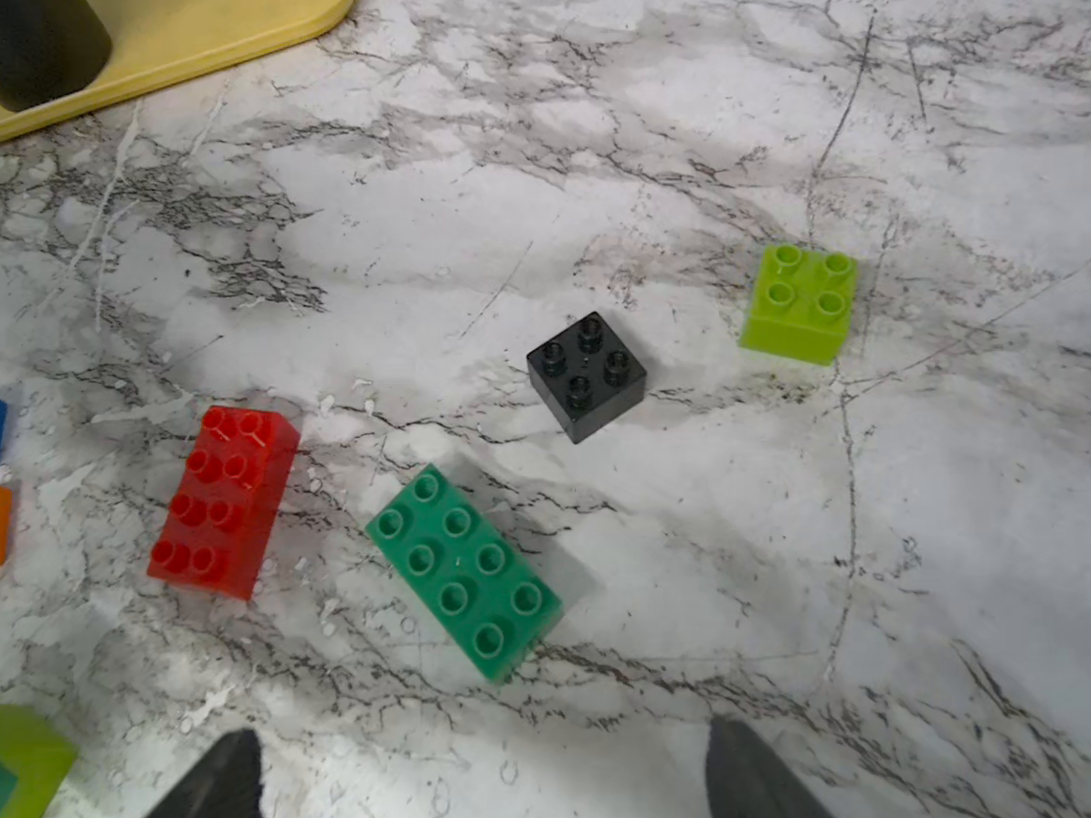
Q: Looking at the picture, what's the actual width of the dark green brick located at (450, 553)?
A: Somewhere near 31 millimetres.
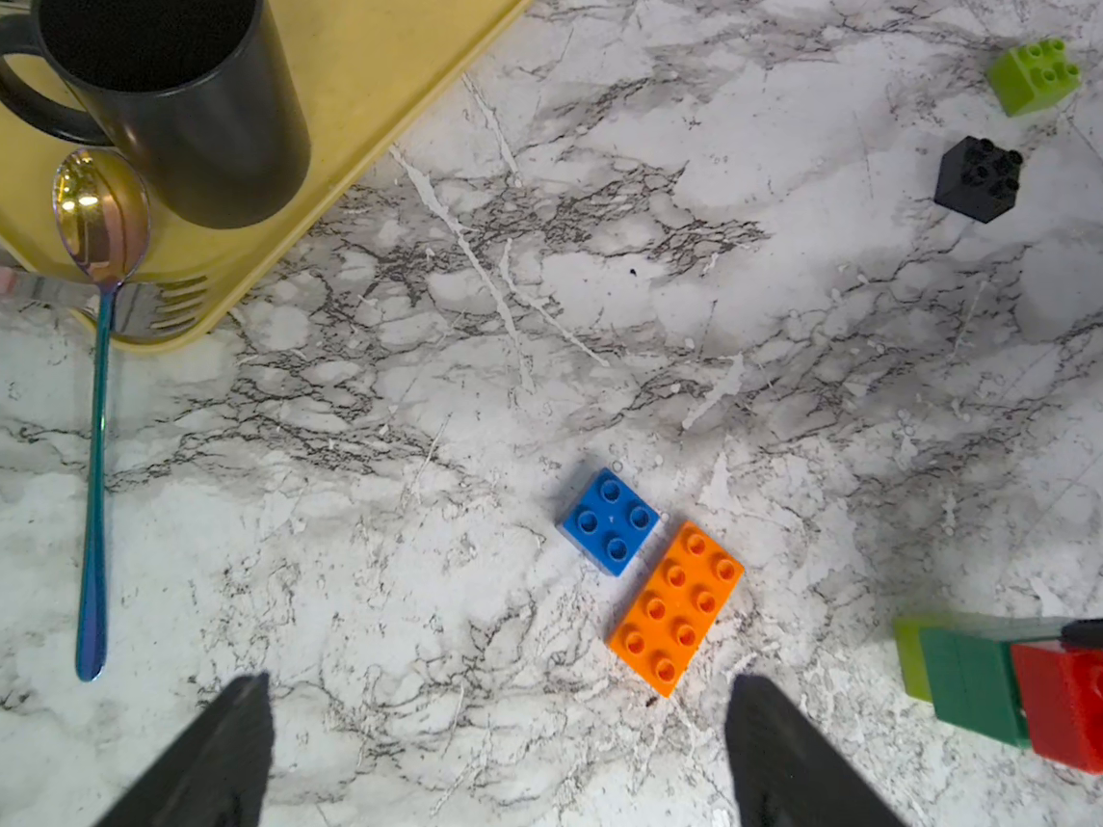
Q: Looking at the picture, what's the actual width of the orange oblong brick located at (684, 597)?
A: Somewhere near 31 millimetres.
